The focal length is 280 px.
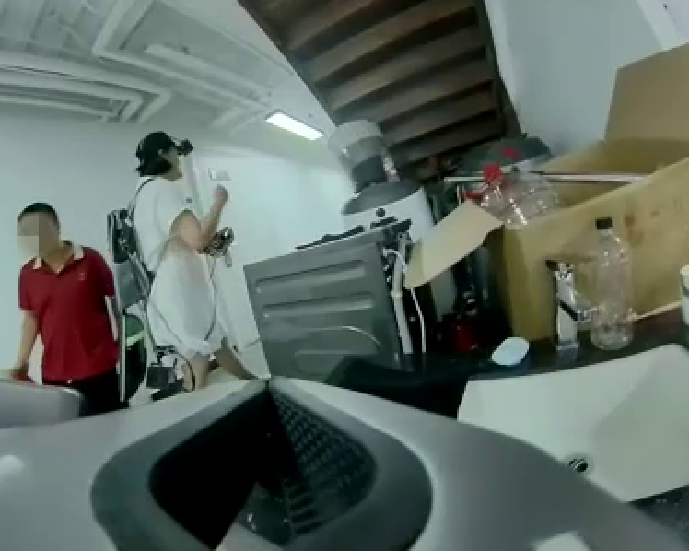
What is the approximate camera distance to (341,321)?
34.31 inches

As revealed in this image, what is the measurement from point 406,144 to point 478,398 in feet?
7.871

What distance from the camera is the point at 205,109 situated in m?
2.247

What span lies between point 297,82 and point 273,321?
2533 mm

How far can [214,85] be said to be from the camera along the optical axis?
5.863 feet

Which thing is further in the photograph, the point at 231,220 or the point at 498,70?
the point at 231,220

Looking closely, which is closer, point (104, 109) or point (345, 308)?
point (345, 308)

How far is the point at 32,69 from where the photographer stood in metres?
0.636

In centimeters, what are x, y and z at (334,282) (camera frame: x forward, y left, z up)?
(85.1, 2.9, -2.3)

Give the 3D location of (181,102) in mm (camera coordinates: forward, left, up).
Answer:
(1971, 1448, 1618)

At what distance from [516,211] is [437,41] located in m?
1.594

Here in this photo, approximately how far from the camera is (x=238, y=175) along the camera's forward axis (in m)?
2.815

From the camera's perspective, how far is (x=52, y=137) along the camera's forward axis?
40.98 inches

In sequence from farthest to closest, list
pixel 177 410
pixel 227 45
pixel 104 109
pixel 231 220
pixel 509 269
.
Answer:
pixel 231 220, pixel 227 45, pixel 104 109, pixel 509 269, pixel 177 410

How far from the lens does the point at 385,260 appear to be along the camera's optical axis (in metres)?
0.811

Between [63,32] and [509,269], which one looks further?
[63,32]

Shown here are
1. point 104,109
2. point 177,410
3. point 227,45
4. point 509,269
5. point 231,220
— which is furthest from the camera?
point 231,220

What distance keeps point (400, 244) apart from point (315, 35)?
4.924 feet

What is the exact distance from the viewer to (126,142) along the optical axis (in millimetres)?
1575

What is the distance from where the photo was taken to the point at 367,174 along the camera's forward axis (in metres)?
1.723

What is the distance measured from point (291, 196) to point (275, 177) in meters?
0.358

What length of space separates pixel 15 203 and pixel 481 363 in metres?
2.226

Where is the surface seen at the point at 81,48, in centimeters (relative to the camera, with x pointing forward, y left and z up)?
(95.2, 168.9, 154.3)
